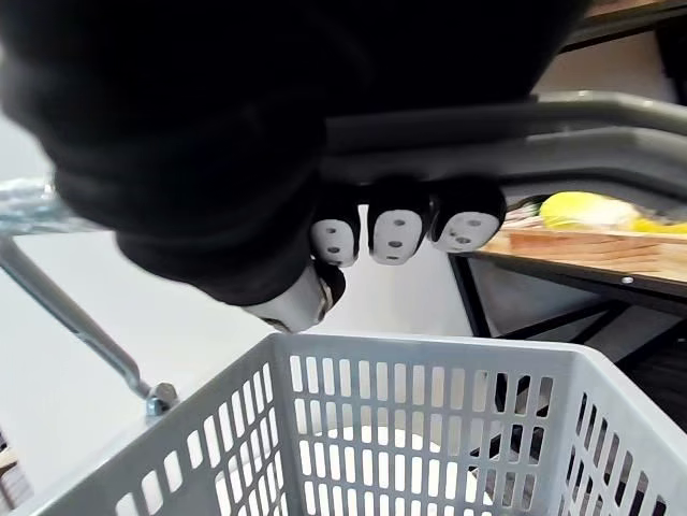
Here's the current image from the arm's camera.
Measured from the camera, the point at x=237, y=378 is 24cm away.
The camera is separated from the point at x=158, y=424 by 17cm.
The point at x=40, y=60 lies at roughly 4cm from the camera.
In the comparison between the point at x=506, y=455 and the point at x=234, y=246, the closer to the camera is the point at x=234, y=246.
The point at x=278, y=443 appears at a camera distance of 28cm.
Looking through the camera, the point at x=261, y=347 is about 27cm away.
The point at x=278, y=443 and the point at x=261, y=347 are 9cm apart.
